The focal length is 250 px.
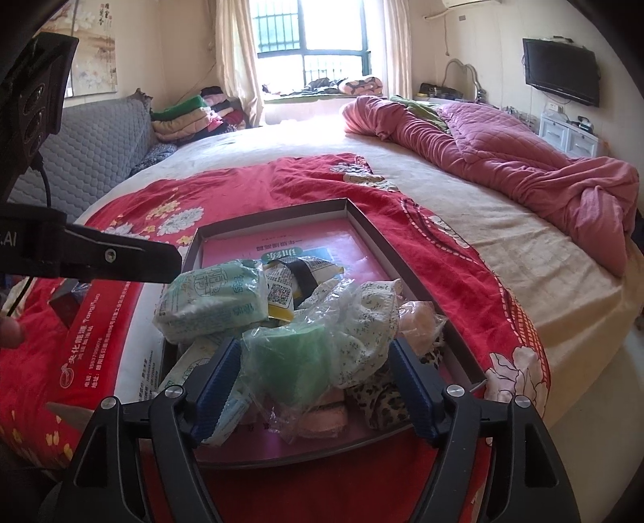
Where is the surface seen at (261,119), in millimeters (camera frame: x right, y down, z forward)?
(-587, -1627, 2174)

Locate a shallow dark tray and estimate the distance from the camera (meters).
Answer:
(403, 267), 0.235 meters

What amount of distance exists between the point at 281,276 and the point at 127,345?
0.126 m

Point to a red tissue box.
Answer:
(104, 342)

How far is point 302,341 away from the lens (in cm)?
11.5

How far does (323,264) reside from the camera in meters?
0.232

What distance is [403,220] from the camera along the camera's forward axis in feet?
1.112

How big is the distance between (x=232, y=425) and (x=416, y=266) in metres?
0.242

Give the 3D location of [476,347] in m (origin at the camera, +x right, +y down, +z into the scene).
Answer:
(0.137, 0.062, 0.177)

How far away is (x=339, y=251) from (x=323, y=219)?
8.0 cm

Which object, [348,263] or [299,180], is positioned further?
[299,180]

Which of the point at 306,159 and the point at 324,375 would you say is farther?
the point at 306,159

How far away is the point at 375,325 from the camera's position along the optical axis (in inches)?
5.20

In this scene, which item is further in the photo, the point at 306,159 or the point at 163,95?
the point at 163,95

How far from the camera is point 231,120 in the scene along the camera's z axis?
6.174 ft

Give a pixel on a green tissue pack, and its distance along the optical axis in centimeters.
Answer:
[213,297], 14.7 centimeters

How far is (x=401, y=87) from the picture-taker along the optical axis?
7.060 ft

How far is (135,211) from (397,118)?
92.4 cm

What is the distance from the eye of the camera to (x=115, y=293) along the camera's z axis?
14.9 centimetres

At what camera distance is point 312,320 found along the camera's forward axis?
127 millimetres
